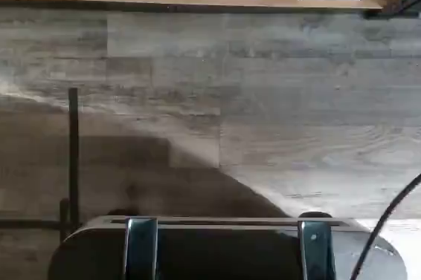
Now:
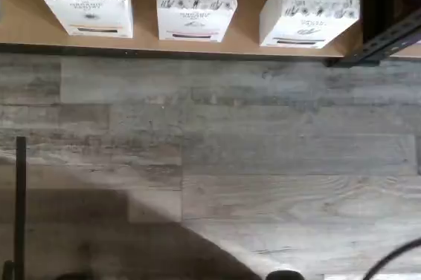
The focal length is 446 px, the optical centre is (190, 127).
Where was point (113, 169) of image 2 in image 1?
[156, 118]
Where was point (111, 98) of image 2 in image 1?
[154, 51]
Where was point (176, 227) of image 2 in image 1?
[214, 172]
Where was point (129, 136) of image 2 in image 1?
[171, 87]
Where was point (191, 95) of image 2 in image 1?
[230, 48]
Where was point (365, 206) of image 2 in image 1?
[398, 156]
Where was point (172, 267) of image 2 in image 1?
[211, 207]
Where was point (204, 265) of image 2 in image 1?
[241, 207]
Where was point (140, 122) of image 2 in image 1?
[181, 74]
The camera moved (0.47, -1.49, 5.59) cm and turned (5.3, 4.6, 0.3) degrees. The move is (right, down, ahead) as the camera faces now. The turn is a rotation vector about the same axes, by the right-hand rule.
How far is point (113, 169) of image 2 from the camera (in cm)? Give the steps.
In image 1: (156, 118)
Lens distortion: small
With the camera's turn undone = (156, 118) rotated by (-5.3, -4.6, -0.3) degrees = (120, 160)
Disparity in y = 160 - 169 = -9 px, too small to triangulate
Depth by eye ~ 89.5 cm
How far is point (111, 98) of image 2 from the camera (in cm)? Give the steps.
In image 1: (154, 51)
Lens distortion: small
With the camera's turn undone = (154, 51) rotated by (-5.3, -4.6, -0.3) degrees = (118, 93)
Disparity in x = 118 - 111 = 7 px, too small to triangulate
Depth by eye ~ 91.0 cm
